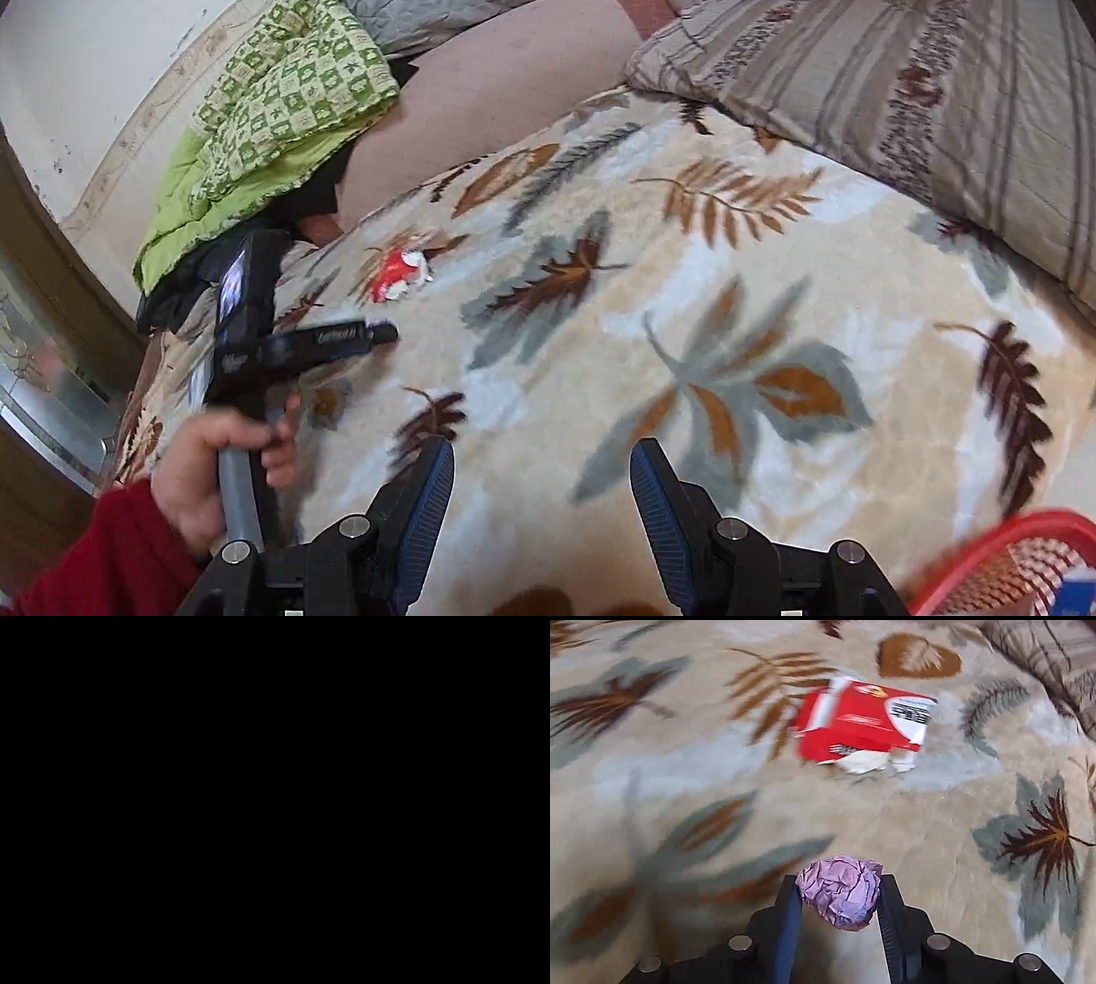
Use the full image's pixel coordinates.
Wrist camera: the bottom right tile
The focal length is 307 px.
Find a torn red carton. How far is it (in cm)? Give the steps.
Pixel: (864, 722)
Edges: (797, 711), (923, 741)
Size in the image = √((923 − 797)² + (741 − 711)²) = 130 px
Real size ≈ 8.5 cm
Distance from the camera = focal length × real size / size in the image = 307 × 8.5 / 130 = 20.1 cm
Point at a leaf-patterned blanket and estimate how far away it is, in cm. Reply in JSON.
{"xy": [642, 782], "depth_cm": 14.3}
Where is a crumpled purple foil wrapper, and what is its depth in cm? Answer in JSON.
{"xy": [839, 892], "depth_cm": 10.6}
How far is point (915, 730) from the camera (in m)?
0.190
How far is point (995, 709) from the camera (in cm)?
29.4
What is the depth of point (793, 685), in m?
0.227
